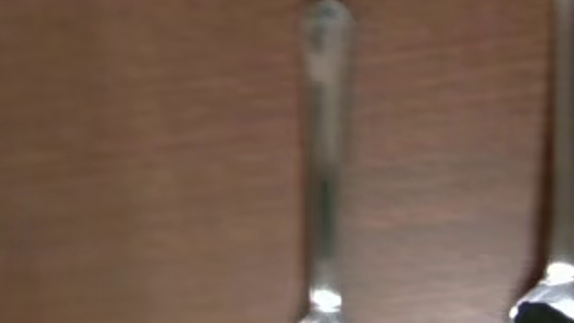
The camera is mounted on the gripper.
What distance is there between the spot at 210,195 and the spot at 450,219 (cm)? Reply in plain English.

9.5 cm or so.

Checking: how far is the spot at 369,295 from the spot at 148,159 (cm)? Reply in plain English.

Looks like 10.4 cm.

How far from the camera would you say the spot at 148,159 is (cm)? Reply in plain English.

I'd estimate 23.3 cm.

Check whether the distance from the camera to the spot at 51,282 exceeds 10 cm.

yes

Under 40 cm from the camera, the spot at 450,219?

yes

